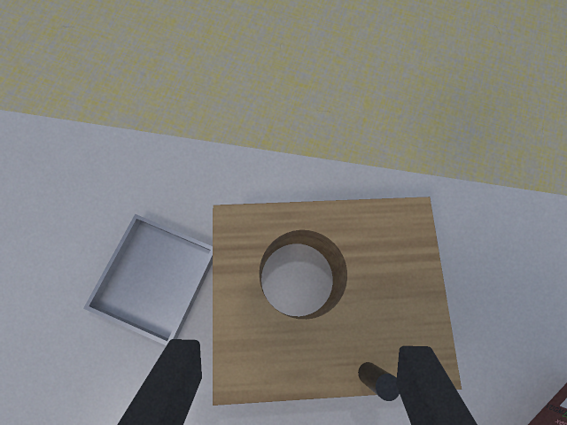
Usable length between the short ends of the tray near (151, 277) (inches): 2.7
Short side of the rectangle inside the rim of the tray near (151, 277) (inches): 2.4
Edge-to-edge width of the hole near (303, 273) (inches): 2.1
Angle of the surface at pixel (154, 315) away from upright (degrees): 90
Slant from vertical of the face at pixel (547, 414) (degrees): 0
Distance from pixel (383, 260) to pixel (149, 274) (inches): 6.5
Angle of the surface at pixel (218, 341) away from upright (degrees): 89
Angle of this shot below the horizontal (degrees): 75
